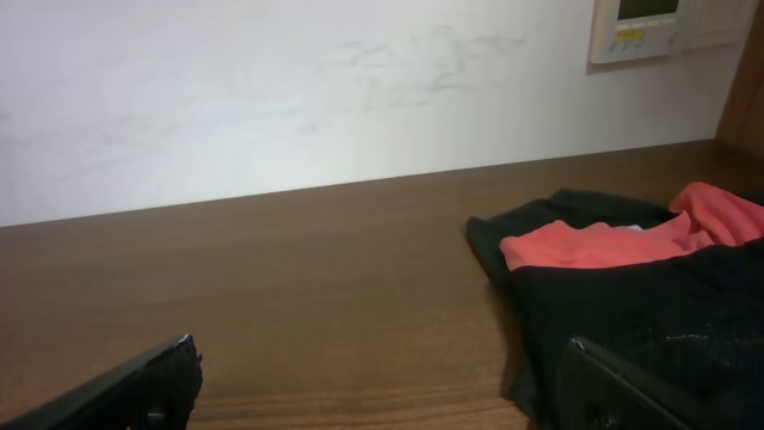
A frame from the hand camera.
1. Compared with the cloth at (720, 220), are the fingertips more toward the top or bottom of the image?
Bottom
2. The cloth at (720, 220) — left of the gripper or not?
No
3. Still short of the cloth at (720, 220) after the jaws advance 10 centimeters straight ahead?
Yes
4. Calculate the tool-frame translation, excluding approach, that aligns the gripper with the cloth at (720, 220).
Right 33.9 centimeters, down 9.4 centimeters
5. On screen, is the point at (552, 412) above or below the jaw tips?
Below
